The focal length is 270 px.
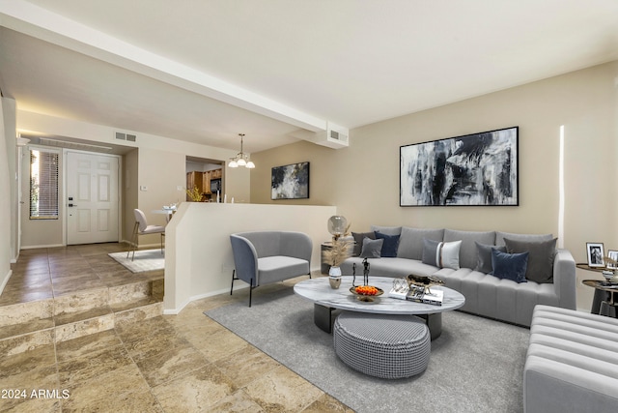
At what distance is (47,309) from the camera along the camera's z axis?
2.64 meters

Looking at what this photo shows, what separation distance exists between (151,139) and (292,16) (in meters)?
5.02

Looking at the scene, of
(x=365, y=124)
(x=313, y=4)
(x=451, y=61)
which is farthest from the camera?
(x=365, y=124)

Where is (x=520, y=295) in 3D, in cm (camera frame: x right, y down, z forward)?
(214, 90, 273)

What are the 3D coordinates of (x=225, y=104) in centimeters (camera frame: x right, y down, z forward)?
(-131, -159, 422)

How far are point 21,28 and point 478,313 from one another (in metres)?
5.02

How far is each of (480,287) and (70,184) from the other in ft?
25.9

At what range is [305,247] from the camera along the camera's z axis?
161 inches

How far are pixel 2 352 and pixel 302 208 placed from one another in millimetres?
3879

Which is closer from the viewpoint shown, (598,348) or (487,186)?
(598,348)

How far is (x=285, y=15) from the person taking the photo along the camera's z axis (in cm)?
226

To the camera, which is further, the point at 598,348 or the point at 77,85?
the point at 77,85

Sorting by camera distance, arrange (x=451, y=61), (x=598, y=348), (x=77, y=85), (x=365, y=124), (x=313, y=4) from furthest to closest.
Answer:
(x=365, y=124) > (x=77, y=85) > (x=451, y=61) > (x=313, y=4) > (x=598, y=348)

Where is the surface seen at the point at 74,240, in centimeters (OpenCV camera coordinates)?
(-529, 76, 609)

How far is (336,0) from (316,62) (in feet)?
2.98

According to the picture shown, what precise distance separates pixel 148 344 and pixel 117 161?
230 inches

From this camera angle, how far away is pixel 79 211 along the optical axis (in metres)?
6.11

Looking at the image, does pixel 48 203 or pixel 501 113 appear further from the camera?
pixel 48 203

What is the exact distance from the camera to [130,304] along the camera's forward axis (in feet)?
9.94

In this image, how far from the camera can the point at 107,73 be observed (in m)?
3.27

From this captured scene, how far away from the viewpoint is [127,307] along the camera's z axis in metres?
2.95

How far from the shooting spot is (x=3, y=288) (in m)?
2.91

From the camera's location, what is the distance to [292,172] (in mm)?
6477
